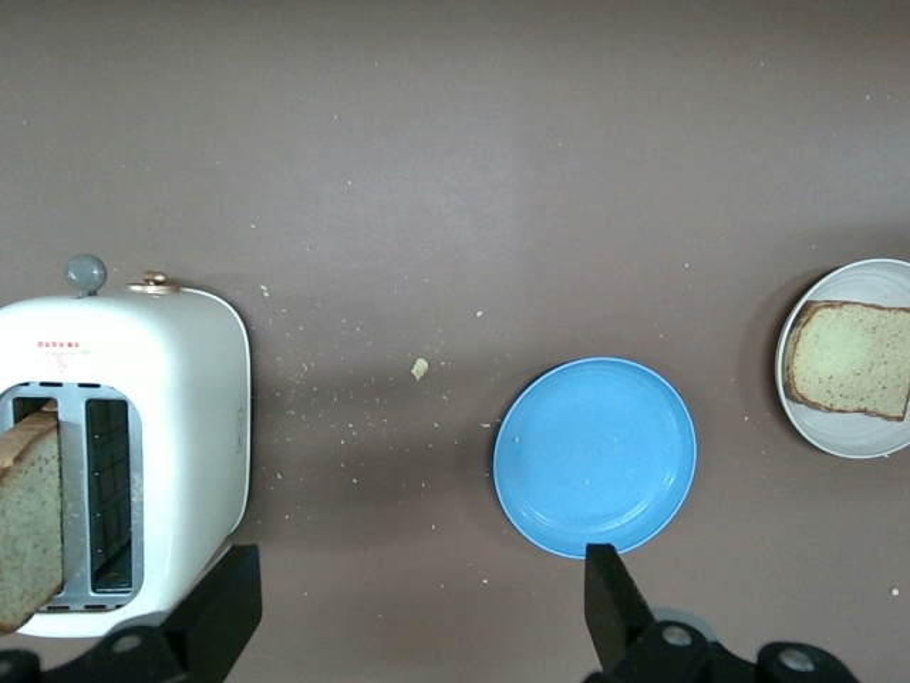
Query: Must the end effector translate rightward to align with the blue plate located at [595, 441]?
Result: Yes
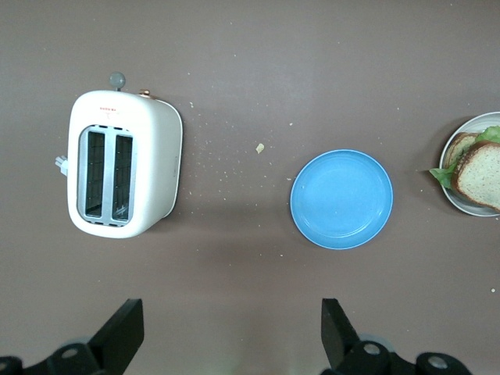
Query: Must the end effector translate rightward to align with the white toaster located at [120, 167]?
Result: No
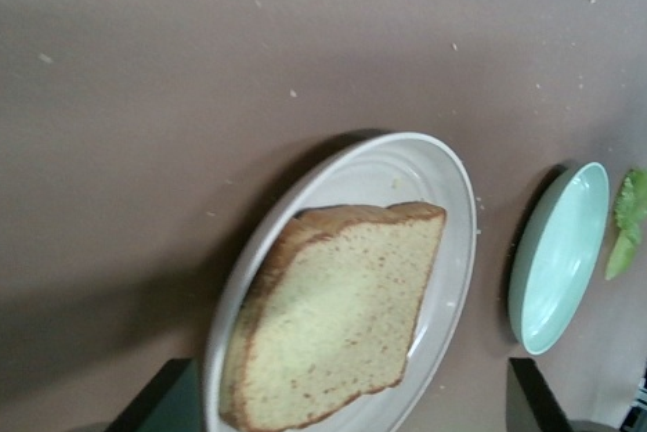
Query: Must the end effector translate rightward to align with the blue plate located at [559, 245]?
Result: Yes
